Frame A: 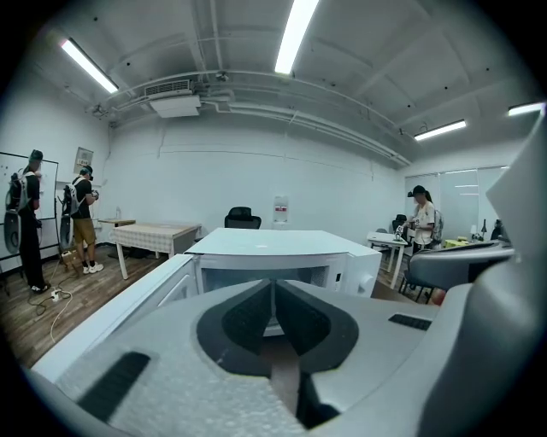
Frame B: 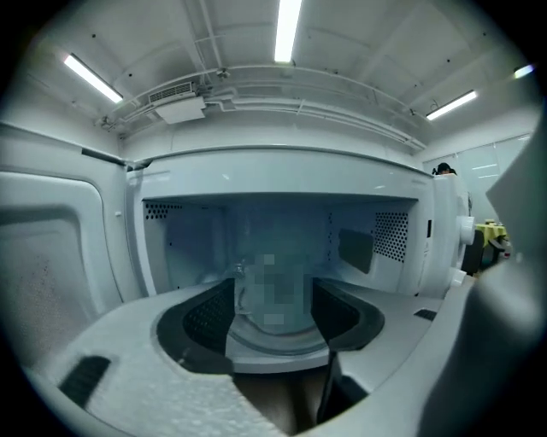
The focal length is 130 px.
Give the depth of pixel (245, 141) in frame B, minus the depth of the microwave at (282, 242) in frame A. 1.87 metres
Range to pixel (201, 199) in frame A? ~2.19 metres
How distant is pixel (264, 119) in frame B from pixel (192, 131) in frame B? ~1.50 metres
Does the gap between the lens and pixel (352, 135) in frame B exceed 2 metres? yes
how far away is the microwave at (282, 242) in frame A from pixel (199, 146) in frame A ~2.71 metres
